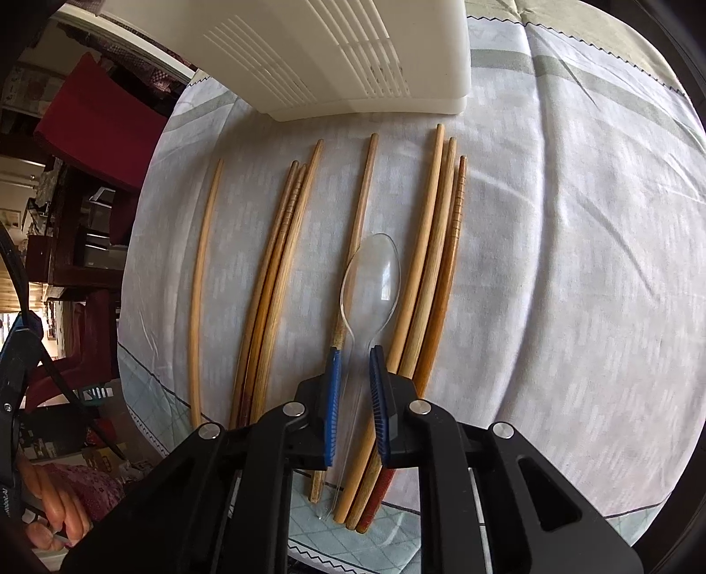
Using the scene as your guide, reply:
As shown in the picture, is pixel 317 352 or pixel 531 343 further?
pixel 317 352

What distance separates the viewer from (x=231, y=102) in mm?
191

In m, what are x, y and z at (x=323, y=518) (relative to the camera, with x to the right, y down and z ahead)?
(-0.019, 0.157, 0.139)

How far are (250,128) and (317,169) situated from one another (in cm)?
8.5

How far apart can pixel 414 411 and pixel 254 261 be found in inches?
5.14

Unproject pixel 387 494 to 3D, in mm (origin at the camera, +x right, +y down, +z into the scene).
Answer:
(21, 117, 125)

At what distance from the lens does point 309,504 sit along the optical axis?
5.65 inches

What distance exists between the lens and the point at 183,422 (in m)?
0.193

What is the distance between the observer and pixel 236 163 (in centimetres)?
17.8

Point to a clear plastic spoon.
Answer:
[373, 278]

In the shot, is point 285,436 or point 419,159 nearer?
point 285,436

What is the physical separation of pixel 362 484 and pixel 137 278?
292 mm

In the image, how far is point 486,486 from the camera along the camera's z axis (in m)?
0.057

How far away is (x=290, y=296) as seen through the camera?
15.2cm

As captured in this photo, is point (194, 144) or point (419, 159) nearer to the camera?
point (419, 159)

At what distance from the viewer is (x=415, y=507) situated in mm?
118

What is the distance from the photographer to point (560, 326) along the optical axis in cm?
9.8

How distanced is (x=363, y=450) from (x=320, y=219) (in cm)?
12.9
